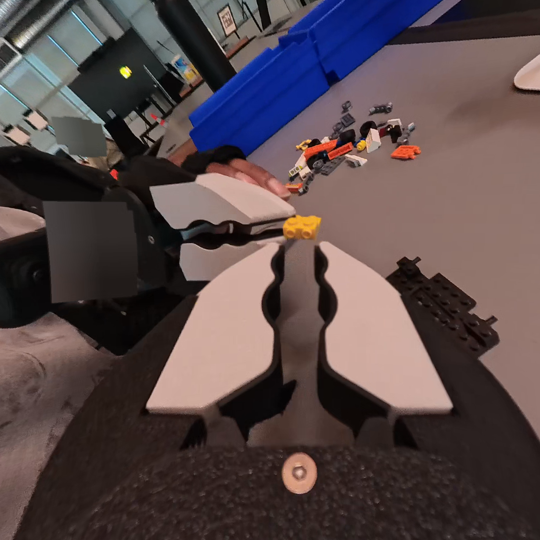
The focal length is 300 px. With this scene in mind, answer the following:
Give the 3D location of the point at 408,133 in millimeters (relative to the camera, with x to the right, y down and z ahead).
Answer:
(156, -151, 308)

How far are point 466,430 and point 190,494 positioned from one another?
0.05 meters

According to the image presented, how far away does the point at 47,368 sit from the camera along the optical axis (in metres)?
0.23

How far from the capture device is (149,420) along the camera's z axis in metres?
0.07

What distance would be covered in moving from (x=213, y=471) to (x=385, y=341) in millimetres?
49

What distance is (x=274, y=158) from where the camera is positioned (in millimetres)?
508

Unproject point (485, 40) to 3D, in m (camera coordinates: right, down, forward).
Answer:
(0.271, -0.287, 0.334)

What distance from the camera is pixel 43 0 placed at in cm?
486.6

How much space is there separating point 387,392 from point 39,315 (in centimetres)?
19.1

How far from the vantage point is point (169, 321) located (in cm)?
8.9

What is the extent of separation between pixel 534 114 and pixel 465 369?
27.9 centimetres

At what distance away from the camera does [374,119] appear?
1.254ft

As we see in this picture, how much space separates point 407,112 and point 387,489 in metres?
0.41

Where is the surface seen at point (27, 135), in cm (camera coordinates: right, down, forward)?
(-395.6, -226.6, 535.5)

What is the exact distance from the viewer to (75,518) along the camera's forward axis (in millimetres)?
52

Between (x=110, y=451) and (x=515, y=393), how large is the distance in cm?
16.7

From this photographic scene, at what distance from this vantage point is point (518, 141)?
216 millimetres

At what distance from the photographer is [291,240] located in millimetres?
329
